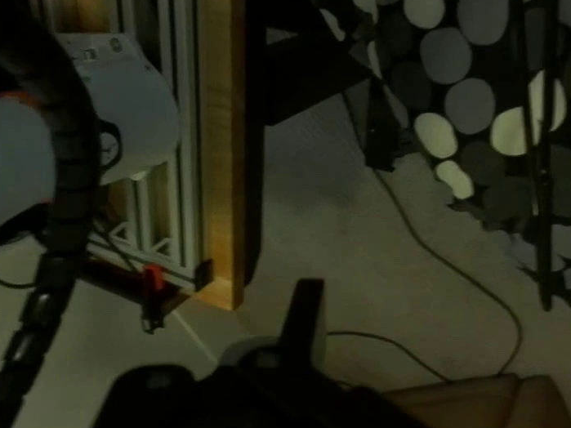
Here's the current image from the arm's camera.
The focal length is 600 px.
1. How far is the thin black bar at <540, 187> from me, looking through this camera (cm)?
57 cm.
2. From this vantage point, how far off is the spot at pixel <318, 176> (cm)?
That's 164 cm.
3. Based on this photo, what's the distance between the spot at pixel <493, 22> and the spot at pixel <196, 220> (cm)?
roughly 47 cm
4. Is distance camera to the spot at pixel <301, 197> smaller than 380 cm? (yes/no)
yes
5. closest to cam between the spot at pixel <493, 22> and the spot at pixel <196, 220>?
Going with the spot at pixel <493, 22>.
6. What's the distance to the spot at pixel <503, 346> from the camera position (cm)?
Approximately 154 cm.
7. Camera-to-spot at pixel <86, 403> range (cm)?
Its depth is about 170 cm.
